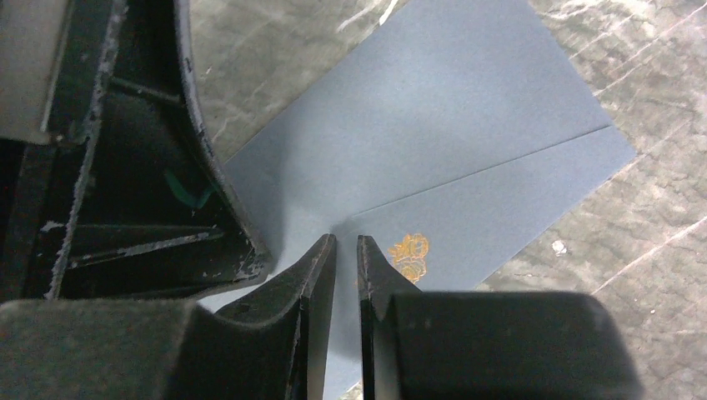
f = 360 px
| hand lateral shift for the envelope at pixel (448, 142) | Right 4 cm. |
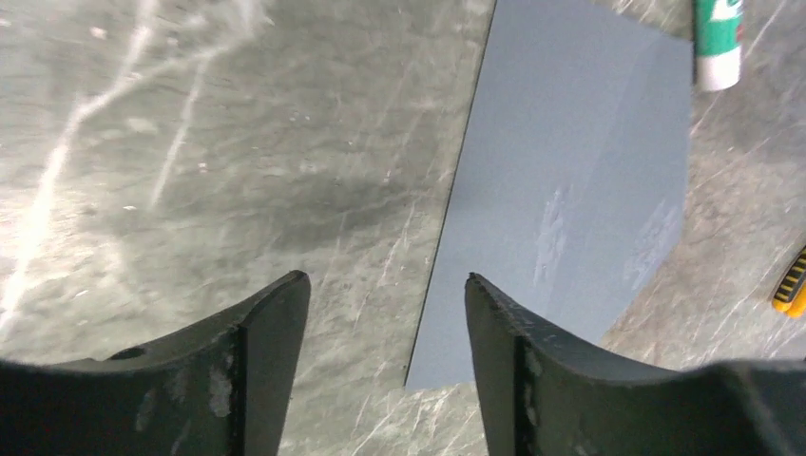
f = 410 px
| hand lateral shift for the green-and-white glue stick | Right 18 cm. |
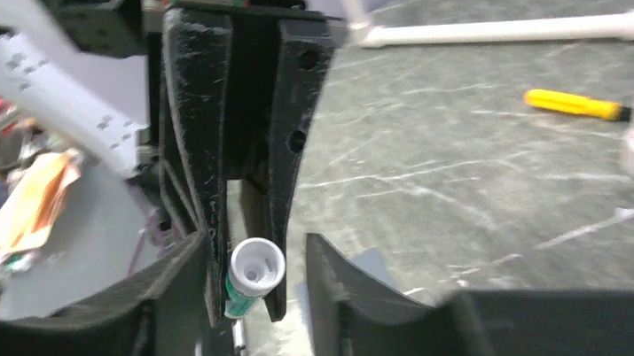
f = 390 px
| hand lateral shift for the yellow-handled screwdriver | Right 32 cm. |
